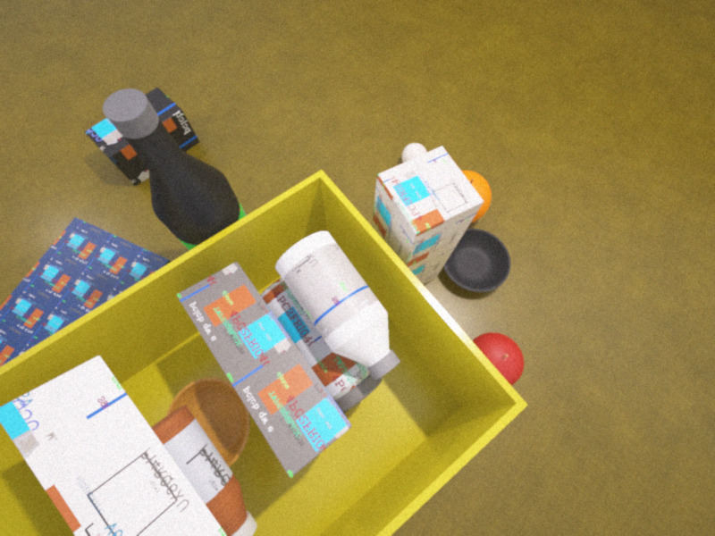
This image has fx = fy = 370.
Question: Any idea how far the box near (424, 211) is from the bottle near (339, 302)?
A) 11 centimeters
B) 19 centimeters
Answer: A)

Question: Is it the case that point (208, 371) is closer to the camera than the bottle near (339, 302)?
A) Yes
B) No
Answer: B)

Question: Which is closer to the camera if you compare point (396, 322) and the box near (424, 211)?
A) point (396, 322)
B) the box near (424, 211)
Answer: B)

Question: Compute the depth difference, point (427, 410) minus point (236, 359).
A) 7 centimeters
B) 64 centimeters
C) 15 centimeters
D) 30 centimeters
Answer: C)

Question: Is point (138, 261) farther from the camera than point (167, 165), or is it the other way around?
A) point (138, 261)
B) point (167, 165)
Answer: A)

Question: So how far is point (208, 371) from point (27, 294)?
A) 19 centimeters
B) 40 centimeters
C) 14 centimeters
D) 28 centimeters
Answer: D)

